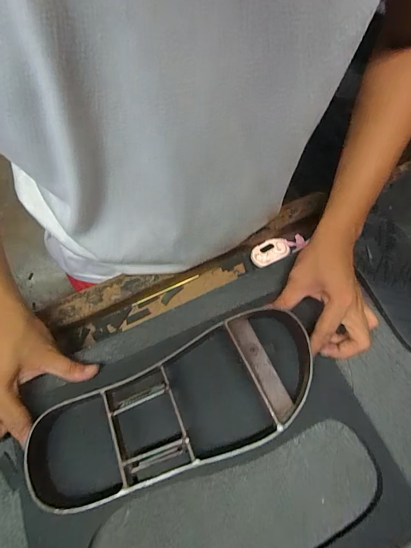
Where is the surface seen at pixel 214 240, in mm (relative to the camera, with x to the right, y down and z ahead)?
(11, -40, 364)

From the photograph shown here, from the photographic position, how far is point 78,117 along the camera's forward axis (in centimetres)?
19.5

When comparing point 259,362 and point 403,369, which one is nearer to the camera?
point 259,362

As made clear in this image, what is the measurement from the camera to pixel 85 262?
435 mm

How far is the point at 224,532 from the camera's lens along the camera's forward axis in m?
0.286

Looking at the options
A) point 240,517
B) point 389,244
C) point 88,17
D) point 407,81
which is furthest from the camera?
point 389,244

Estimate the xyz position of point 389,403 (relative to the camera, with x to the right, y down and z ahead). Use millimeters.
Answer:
(203, 143, 337)

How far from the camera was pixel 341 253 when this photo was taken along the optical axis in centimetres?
34.8

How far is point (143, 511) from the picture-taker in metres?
0.296

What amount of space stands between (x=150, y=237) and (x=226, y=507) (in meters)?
0.278

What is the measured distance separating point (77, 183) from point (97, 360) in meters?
0.200

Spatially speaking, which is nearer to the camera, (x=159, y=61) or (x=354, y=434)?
(x=159, y=61)

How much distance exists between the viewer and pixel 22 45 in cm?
15.8

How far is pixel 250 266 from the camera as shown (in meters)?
0.470

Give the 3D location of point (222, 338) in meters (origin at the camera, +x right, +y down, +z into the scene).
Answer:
(0.020, 0.075, 0.352)

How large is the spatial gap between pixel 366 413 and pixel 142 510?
0.250 metres

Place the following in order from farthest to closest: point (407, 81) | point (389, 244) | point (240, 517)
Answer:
point (389, 244)
point (407, 81)
point (240, 517)

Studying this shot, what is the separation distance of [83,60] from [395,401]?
1.365ft

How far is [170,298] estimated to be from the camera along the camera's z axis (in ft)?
1.477

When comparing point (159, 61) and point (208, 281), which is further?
point (208, 281)

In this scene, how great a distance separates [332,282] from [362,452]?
0.176m

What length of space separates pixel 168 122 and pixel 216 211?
118mm

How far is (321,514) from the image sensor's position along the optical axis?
0.967ft
